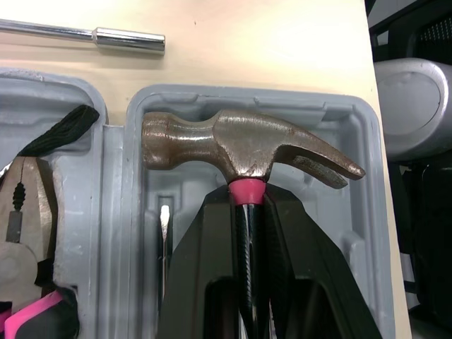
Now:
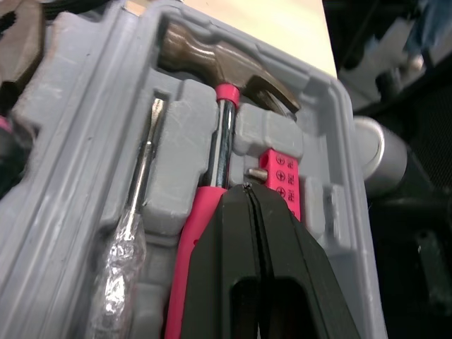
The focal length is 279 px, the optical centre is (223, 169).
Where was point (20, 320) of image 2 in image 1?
out of view
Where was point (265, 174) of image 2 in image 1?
hidden
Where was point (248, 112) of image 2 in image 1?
hidden
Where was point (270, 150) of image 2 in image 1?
hidden
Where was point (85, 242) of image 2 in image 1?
out of view
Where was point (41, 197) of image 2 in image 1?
out of view
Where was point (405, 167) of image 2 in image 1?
out of view
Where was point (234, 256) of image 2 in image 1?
on the gripper
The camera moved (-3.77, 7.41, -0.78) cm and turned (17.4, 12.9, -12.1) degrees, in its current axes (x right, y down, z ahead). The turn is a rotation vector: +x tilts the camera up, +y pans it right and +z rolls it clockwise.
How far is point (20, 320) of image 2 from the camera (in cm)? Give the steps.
Same point in image 1: out of view, so can't triangulate
Depth by eye ≈ 6.6 cm
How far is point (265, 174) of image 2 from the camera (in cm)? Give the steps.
Same point in image 1: hidden, so can't triangulate
Depth by eye ≈ 11.8 cm
